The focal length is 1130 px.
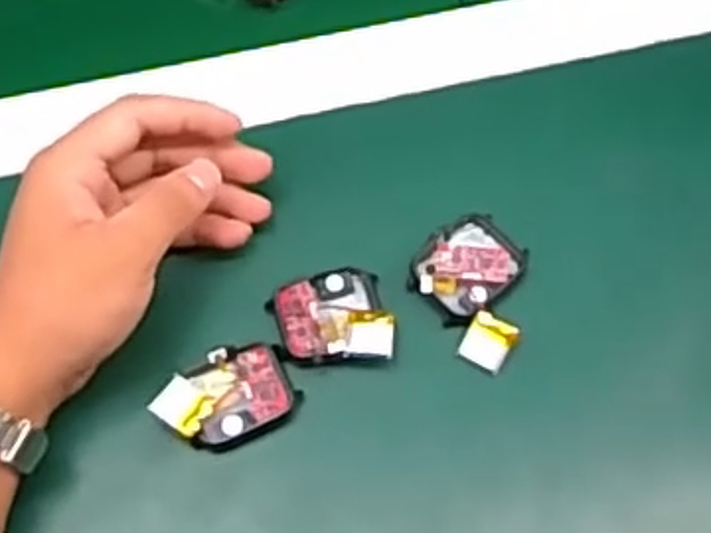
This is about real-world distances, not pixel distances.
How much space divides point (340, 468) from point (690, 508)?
0.466 ft

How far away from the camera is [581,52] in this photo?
1.741ft

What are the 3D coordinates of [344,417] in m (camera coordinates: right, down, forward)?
(-0.005, 0.062, 0.462)

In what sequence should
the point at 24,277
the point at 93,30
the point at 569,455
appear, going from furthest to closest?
1. the point at 93,30
2. the point at 569,455
3. the point at 24,277

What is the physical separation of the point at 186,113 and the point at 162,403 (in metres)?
0.12

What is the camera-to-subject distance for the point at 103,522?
1.437 ft

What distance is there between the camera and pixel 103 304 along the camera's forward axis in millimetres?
419

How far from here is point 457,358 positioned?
468 mm

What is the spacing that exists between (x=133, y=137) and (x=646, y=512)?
0.25 metres

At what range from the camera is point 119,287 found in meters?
0.42

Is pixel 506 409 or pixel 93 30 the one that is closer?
pixel 506 409

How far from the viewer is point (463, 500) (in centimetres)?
44.8

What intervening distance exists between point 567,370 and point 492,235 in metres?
0.07

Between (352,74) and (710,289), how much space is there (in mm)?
198

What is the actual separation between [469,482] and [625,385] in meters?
0.08

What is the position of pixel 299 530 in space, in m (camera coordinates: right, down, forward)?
(-0.022, 0.105, 0.443)

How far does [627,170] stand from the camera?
51.2 cm

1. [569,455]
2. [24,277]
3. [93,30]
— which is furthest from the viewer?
[93,30]

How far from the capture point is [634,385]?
47.6 cm

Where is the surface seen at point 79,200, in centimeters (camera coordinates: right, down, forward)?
(-10.4, -2.5, 42.6)

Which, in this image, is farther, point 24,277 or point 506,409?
point 506,409

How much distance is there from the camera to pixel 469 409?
46.2 cm
